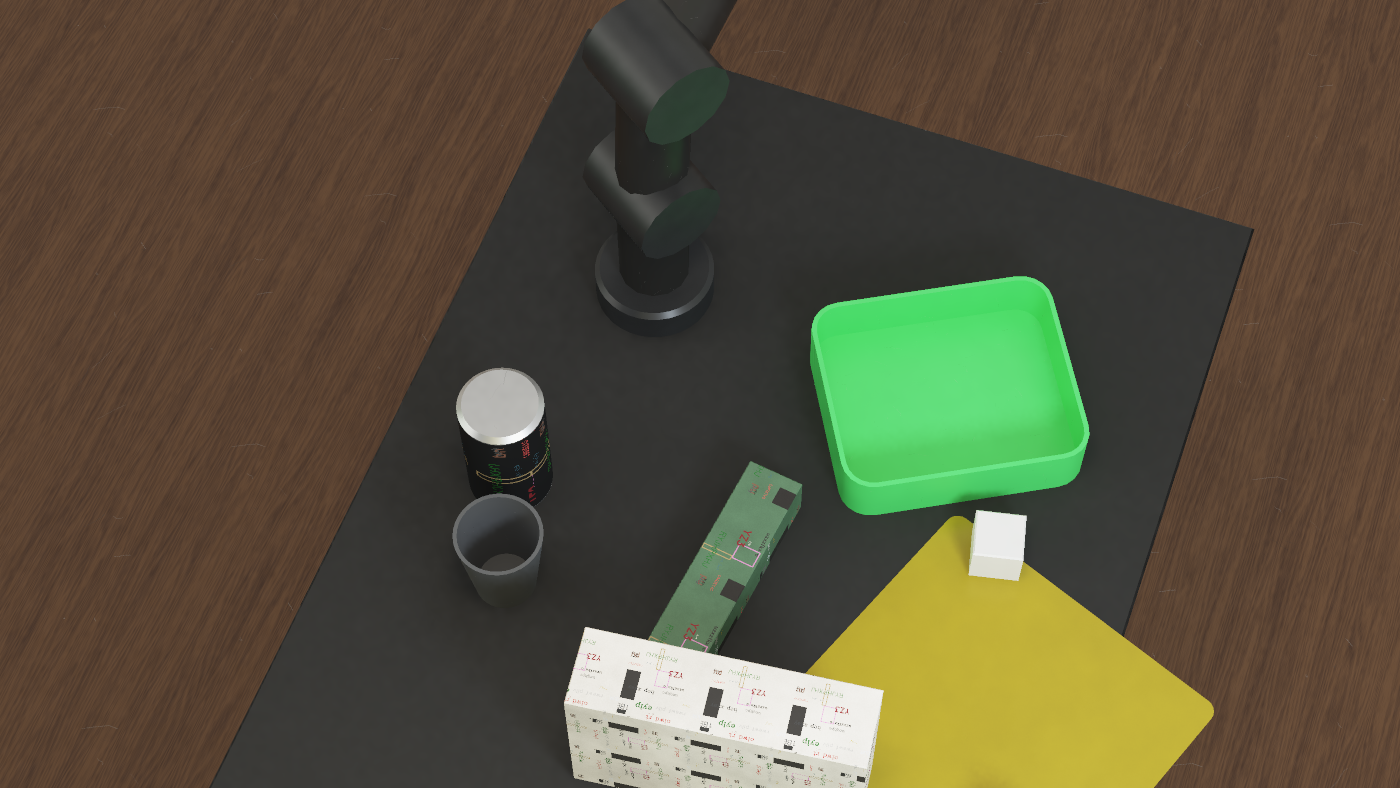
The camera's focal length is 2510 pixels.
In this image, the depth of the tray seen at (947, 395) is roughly 2.01m.
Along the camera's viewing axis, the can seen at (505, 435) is 1.85m out.
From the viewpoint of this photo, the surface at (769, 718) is 1.72m away.
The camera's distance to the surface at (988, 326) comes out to 2.04m.
